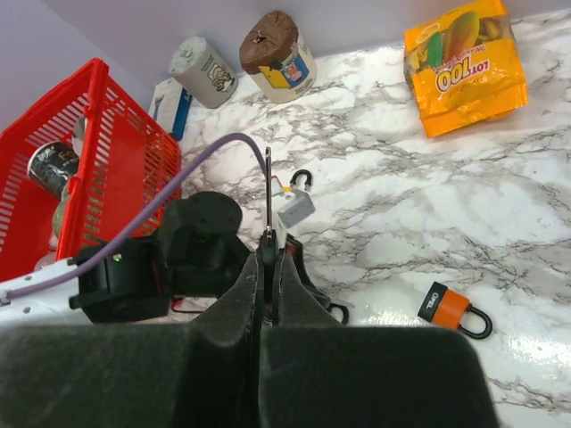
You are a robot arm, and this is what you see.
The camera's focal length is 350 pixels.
Query: Find the brown-topped cup and give the pixel.
Result: (278, 55)
Query: Where in the image do you see an orange snack bag, and how far from the camera (in cm)?
Result: (464, 67), 44 cm
Query: Find the depth of the spot at pixel (188, 226).
Result: 31 cm.
Query: Quick one: the spot at pixel (101, 319) nearer the lens than the spot at pixel (347, 55)? Answer yes or no.
Result: Yes.
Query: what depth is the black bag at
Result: Not in this picture.
Query: Where in the image do you see a small silver padlock, and how far from the camera (in cm)?
Result: (296, 207), 39 cm
Query: Check whether the distance from the camera to the grey can at (203, 71) is below 30 cm. Answer yes or no.
Result: No.
